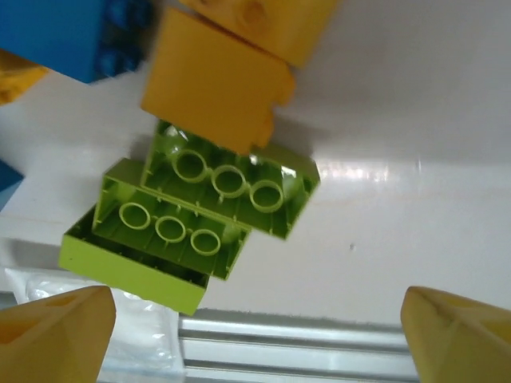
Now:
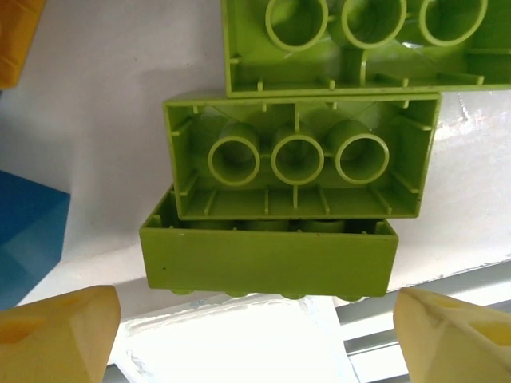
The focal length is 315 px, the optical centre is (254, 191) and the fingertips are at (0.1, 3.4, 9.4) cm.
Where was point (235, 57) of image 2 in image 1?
[149, 171]
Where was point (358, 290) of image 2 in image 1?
[178, 308]
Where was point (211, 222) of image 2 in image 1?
[110, 241]
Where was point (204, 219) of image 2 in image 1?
[107, 238]
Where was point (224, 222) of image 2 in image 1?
[118, 244]
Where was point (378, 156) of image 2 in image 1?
[217, 243]
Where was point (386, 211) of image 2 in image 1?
[210, 271]
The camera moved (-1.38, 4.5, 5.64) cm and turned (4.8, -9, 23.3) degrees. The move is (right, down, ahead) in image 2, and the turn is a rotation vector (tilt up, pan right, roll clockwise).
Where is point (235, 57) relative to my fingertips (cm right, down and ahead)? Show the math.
Match in image 1: (149, 171)
Lens distortion: small
Corrected for the turn = (149, 171) rotated by (-4.8, 9, -23.3) degrees = (206, 229)
Parallax in y = 229 − 57 = 172 px
Pixels from centre = 229 − 191 = 38 px
Depth = (focal length × move down − pixels from centre × move ahead) ÷ parallax = (315 × 4.5 − 38 × 5.64) ÷ 172 = (1417.5 − 214.32) ÷ 172 = 1203.18 ÷ 172 = 7.0 cm
Right of the camera = (x − centre x) × depth ÷ focal length = (235 − 254) × 7.0 ÷ 315 = -0.4 cm
Down from the camera = (y − centre y) × depth ÷ focal length = (57 − 191) × 7.0 ÷ 315 = -3.0 cm
Offset = (right, down, depth) − fingertips = (-0.4, -3.0, 7.0) − (0.1, 3.4, 9.4) = (-0.5, -6.4, -2.4) cm
Between the fingers? no
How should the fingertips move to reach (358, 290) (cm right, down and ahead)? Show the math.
Match in image 1: (178, 308)
Lens distortion: small
Corrected for the turn = (178, 308) rotated by (-4.8, 9, -23.3) degrees = (284, 348)
Parallax in x = 284 − 358 = -74 px
Pixels from centre = 284 − 254 = 30 px
Depth = (focal length × move right − pixels from centre × move ahead) ÷ parallax = (315 × (-1.38) − 30 × 5.64) ÷ (-74) = (-434.7 − 169.2) ÷ (-74) = -603.9 ÷ (-74) = 8.2 cm
Right of the camera = (x − centre x) × depth ÷ focal length = (358 − 254) × 8.2 ÷ 315 = 2.7 cm
Down from the camera = (y − centre y) × depth ÷ focal length = (290 − 191) × 8.2 ÷ 315 = 2.6 cm
Offset = (right, down, depth) − fingertips = (2.7, 2.6, 8.2) − (0.1, 3.4, 9.4) = (2.6, -0.8, -1.2) cm
Between the fingers? maybe
